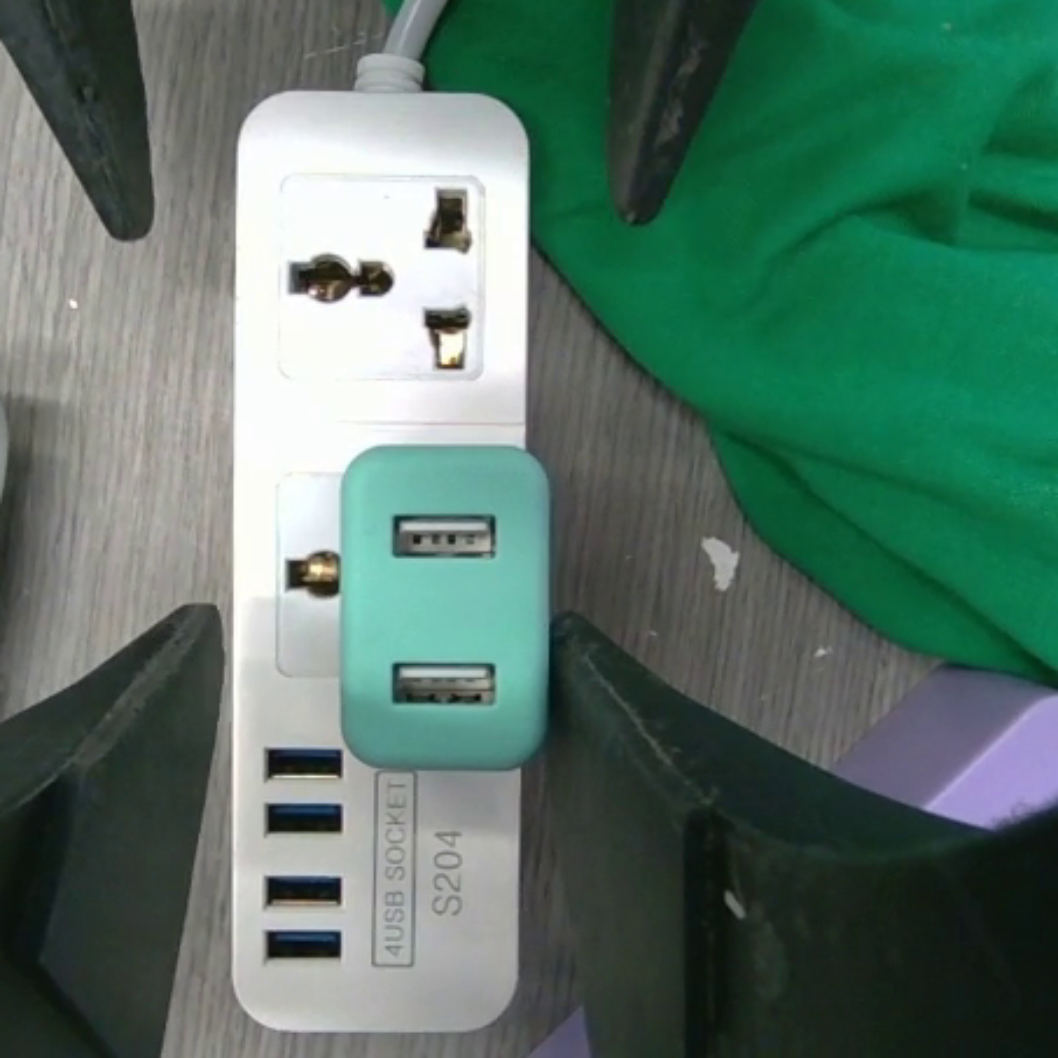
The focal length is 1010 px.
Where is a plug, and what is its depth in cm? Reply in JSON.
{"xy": [442, 503], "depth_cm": 12.1}
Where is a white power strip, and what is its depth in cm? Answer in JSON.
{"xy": [372, 848], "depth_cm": 16.8}
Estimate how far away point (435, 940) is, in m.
0.168
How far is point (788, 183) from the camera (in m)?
0.164
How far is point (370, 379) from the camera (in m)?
0.166
